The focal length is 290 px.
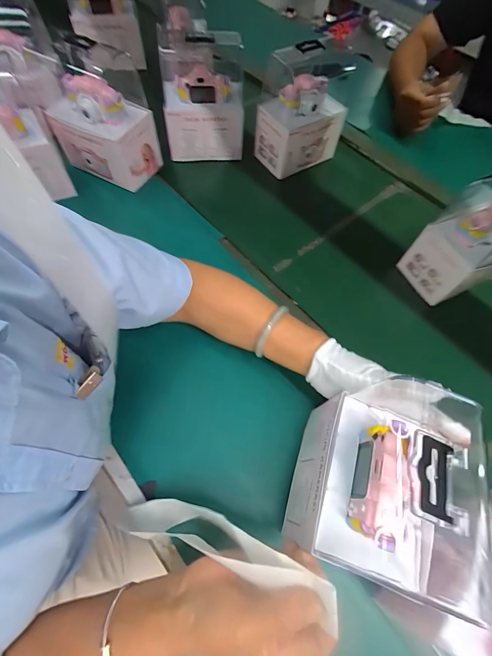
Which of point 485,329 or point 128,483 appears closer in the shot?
point 128,483

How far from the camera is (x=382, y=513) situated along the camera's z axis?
0.23 metres

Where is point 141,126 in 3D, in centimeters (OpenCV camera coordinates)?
(-17.6, -33.8, 49.3)

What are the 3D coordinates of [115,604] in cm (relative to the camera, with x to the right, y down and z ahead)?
(-11.3, 24.0, 25.5)

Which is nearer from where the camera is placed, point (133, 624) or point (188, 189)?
point (133, 624)

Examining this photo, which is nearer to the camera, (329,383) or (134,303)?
(134,303)

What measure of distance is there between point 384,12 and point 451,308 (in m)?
2.24

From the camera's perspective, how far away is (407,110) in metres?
0.68

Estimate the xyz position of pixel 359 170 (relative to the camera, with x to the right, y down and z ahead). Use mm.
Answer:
(260, -359, 672)

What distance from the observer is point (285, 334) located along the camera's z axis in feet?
1.11

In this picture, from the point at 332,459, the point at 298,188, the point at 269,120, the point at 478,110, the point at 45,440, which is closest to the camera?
the point at 45,440

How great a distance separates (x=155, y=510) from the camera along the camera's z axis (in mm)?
313

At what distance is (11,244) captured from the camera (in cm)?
18.8

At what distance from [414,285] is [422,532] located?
38.8 cm

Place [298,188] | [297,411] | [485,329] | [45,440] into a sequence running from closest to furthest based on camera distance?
[45,440], [297,411], [485,329], [298,188]

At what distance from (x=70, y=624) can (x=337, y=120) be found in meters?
0.81

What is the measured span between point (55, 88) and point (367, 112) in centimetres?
69.8

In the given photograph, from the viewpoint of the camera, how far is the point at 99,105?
0.47 metres

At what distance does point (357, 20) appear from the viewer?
2.00 meters

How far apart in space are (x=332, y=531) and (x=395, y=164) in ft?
2.44

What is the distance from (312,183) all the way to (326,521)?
2.060 ft

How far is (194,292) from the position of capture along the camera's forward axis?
0.35 meters

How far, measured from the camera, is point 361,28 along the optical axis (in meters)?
1.99
